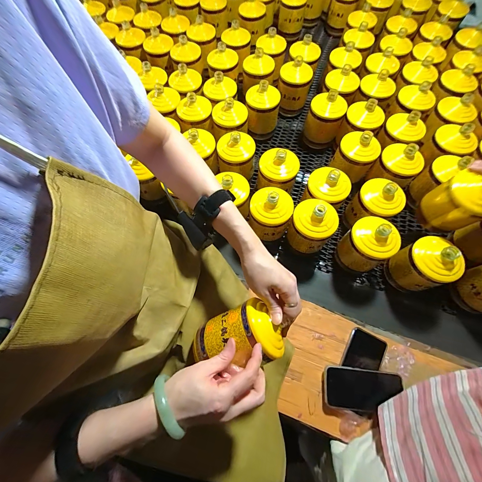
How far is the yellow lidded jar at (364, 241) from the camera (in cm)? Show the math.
Edge pixels: (339, 265), (392, 224)
Physical size across the line of sight ≈ 15.4 cm
Size in pixels = √((392 - 339)² + (265 - 224)²) = 67 px
Focal length ≈ 230 px
Distance from the camera = focal length · physical size / size in pixels = 230 · 15.4 / 67 = 52.9 cm
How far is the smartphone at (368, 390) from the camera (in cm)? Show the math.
Edge pixels: (323, 377), (403, 388)
Physical size across the line of sight ≈ 16.9 cm
Size in pixels = √((403 - 323)² + (388 - 377)²) = 81 px
Distance from the camera = focal length · physical size / size in pixels = 230 · 16.9 / 81 = 48.0 cm
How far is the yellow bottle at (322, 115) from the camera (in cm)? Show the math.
Edge pixels: (335, 90), (311, 147)
Physical size across the line of sight ≈ 18.5 cm
Size in pixels = √((335 - 311)² + (147 - 90)²) = 62 px
Distance from the camera = focal length · physical size / size in pixels = 230 · 18.5 / 62 = 68.6 cm
